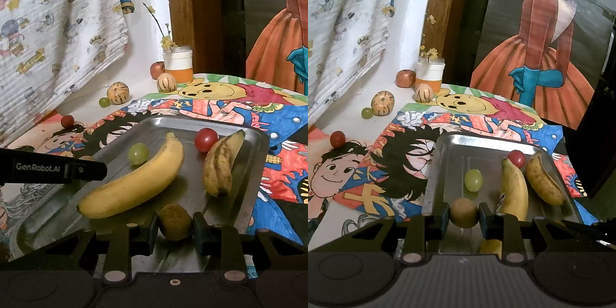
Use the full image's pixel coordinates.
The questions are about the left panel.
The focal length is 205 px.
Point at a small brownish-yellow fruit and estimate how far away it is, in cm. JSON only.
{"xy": [175, 221], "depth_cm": 12.7}
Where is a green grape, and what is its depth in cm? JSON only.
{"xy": [138, 153], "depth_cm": 24.5}
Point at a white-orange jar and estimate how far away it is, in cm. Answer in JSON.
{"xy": [178, 63], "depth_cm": 49.0}
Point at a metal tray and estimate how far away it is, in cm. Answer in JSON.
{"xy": [255, 154], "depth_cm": 22.8}
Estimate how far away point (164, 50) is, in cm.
48.4
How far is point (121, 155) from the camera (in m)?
0.27
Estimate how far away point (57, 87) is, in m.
0.38
